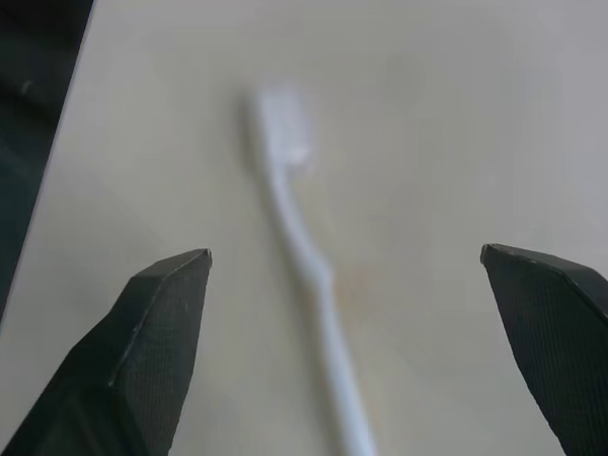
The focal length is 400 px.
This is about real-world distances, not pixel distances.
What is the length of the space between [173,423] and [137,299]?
0.025 meters

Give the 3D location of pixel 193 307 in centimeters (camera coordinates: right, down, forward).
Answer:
(-2.4, 1.7, 8.7)

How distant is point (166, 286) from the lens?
0.240 feet

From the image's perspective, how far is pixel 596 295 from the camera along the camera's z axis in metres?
0.067

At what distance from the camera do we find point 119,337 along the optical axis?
0.200 feet

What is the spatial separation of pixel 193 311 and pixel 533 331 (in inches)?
2.79

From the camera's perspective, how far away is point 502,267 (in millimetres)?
93

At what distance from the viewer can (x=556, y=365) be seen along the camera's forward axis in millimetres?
73

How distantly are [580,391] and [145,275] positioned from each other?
7.9 centimetres

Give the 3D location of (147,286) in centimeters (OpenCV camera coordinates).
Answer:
(-2.8, 1.0, 7.0)

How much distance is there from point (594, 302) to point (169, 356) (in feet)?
0.244

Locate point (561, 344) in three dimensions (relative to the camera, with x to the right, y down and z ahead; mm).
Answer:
(47, 21, 72)

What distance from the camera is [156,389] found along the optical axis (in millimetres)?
67

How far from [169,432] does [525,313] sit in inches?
2.92

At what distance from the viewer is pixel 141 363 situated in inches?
2.47

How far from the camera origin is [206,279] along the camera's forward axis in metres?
0.096

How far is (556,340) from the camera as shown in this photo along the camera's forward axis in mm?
73
